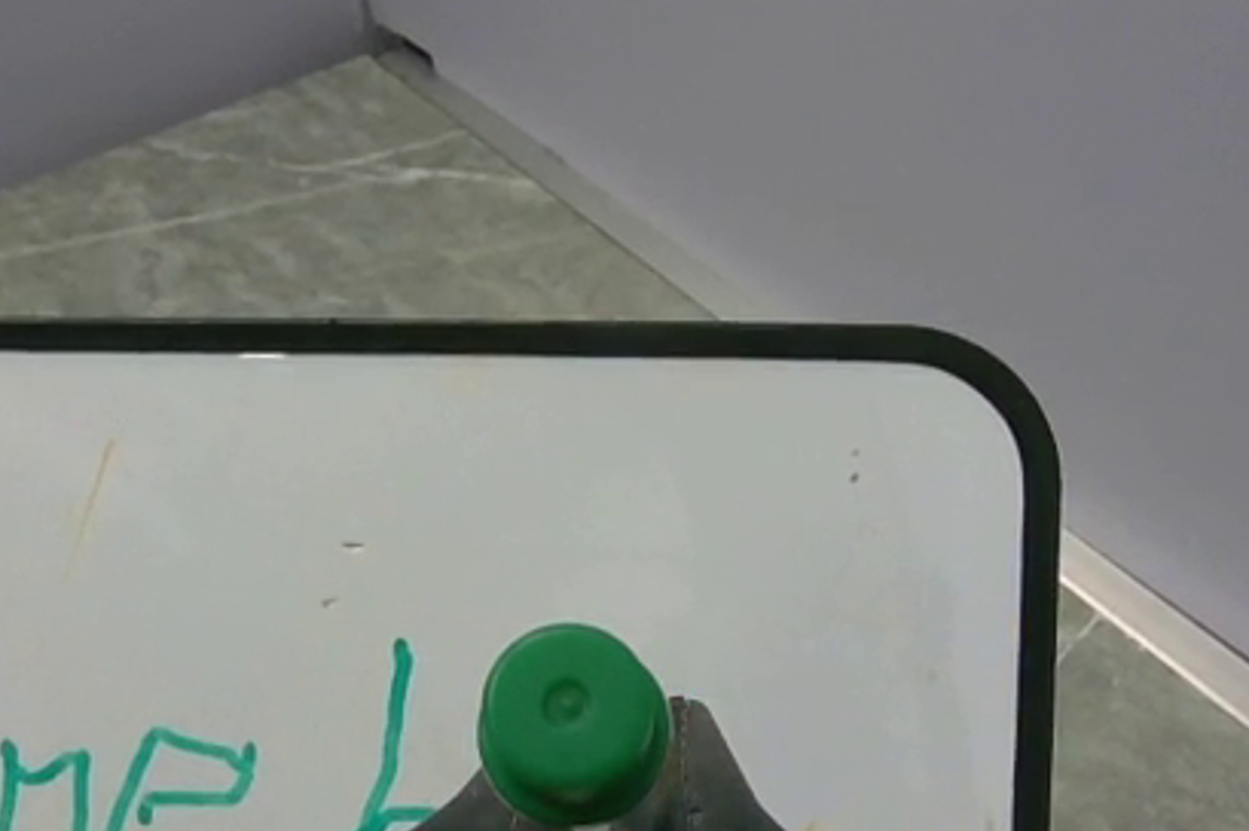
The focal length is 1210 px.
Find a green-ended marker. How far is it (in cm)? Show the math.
Location: (572, 722)
Edge pixels: (574, 624), (574, 826)
Apparent size = 826 - 624 = 202 px
Physical size ≈ 1.6 cm
Depth = focal length · physical size / apparent size = 1210 · 1.6 / 202 = 9.6 cm
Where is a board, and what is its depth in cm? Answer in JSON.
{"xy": [826, 560], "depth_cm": 19.7}
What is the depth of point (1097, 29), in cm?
33.6
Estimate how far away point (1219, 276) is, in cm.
34.6
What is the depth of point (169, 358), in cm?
21.0
